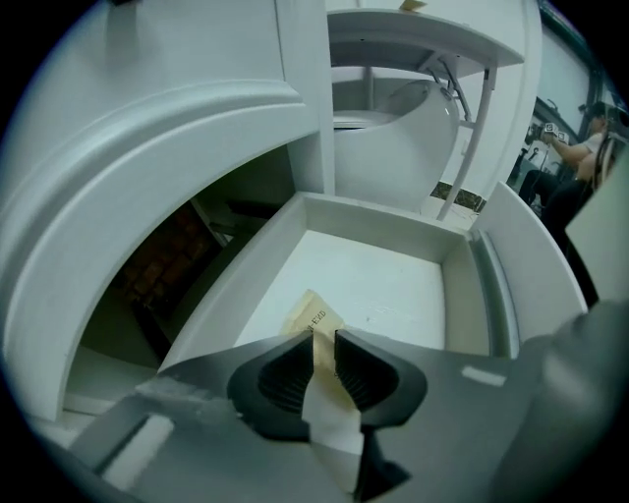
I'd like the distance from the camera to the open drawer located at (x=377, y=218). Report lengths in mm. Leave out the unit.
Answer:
172
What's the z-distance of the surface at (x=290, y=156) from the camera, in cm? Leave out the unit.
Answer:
18
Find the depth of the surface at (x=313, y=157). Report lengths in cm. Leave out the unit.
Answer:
17
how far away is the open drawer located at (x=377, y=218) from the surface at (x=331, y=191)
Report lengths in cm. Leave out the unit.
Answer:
10
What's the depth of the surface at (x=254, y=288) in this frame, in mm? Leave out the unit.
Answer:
147
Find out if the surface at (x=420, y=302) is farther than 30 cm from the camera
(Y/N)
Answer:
N
